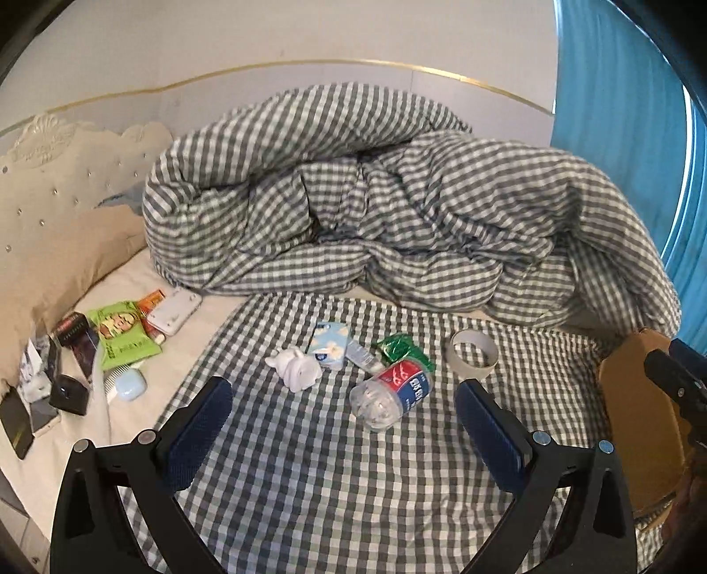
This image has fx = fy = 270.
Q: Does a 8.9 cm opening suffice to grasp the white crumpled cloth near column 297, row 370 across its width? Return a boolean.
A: true
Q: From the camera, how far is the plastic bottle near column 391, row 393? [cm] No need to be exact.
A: about 28 cm
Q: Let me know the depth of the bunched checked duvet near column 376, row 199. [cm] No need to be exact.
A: about 43 cm
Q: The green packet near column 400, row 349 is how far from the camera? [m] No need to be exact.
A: about 0.38 m
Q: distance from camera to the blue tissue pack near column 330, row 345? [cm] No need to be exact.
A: about 38 cm
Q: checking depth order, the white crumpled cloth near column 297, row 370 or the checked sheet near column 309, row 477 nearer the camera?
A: the checked sheet
